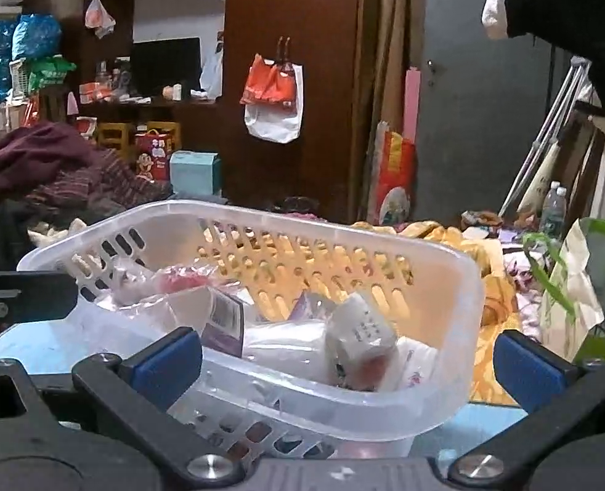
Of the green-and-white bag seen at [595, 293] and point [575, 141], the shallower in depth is the green-and-white bag seen at [595, 293].
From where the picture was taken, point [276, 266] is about 37.9 centimeters away.
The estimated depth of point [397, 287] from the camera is 33.8 centimeters.
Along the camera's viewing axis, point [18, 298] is 13.6 centimeters out.
